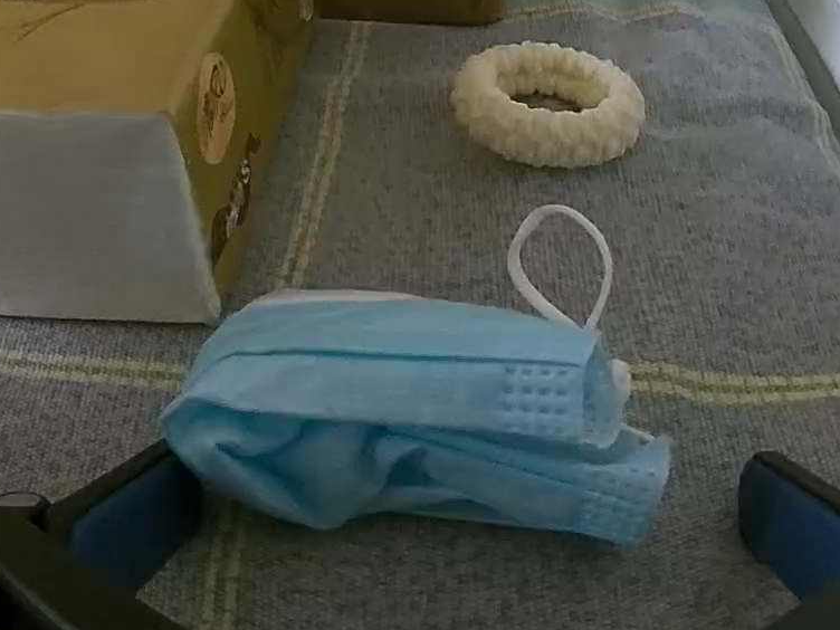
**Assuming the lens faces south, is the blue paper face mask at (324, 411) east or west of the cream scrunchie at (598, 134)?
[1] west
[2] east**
2

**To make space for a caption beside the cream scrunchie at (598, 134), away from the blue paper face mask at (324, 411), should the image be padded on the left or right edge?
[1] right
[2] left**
1

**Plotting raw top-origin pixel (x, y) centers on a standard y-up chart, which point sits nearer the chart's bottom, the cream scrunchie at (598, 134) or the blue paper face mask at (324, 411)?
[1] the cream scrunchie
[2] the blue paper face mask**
1

